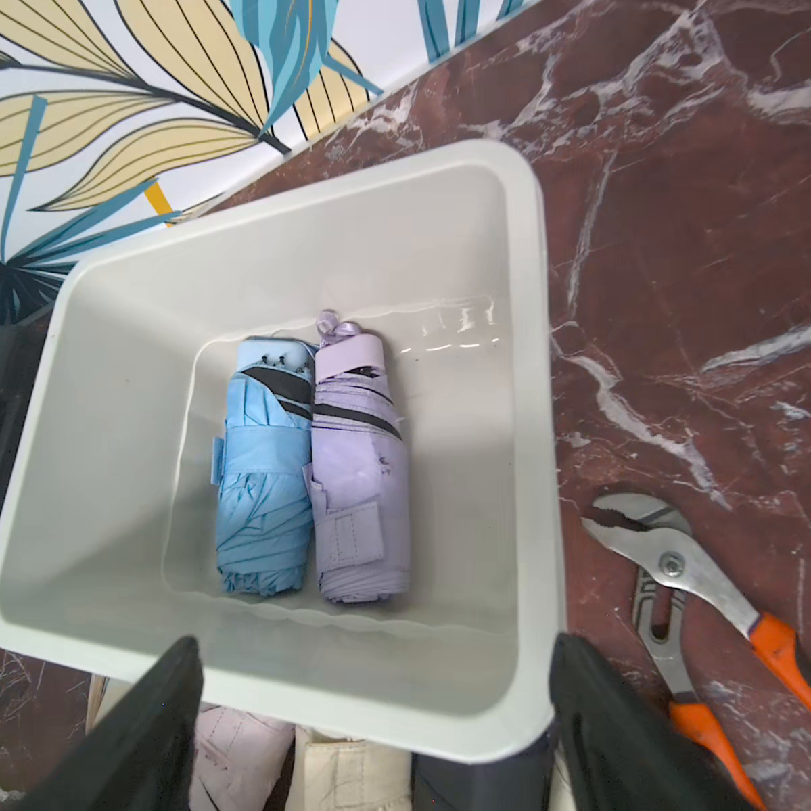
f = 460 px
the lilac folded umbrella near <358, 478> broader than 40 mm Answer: yes
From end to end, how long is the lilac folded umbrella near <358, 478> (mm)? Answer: 169 mm
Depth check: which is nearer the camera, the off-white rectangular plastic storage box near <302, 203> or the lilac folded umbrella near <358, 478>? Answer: the off-white rectangular plastic storage box
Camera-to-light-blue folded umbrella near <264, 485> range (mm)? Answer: 304 mm
